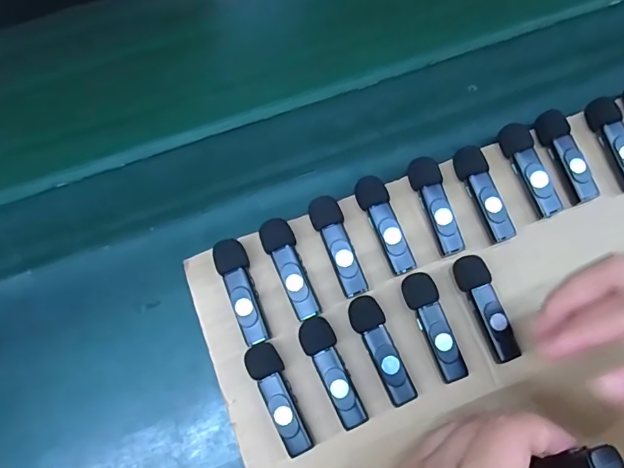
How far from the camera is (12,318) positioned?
29.5 centimetres

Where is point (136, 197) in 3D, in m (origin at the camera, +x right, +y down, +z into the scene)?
(-0.117, -0.024, 0.322)

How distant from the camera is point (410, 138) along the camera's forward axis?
0.32 meters

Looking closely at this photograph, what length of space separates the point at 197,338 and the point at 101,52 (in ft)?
0.91

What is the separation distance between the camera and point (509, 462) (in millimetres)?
177

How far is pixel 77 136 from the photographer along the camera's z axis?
0.37 m

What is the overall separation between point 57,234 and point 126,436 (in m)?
0.14

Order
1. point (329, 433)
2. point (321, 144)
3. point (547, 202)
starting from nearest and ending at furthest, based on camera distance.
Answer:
point (329, 433) < point (547, 202) < point (321, 144)

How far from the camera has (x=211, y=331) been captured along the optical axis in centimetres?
28.5

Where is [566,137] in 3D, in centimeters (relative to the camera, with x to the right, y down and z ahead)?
(16.6, -6.3, 29.8)

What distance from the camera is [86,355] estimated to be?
28.9 cm

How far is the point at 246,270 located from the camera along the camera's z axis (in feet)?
0.93

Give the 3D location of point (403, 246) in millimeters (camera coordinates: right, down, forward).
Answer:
(55, 7, 281)

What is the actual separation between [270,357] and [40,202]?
19.0 cm

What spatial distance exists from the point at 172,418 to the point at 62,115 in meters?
0.25

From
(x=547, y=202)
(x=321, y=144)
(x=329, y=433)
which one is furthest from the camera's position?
(x=321, y=144)

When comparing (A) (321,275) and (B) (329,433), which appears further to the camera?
(A) (321,275)

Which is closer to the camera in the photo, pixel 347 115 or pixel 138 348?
pixel 138 348

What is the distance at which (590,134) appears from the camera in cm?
30.7

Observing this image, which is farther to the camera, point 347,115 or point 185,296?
point 347,115

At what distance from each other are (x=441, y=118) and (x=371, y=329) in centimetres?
15.4

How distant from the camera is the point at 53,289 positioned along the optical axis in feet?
0.99

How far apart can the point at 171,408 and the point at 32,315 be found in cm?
10.5
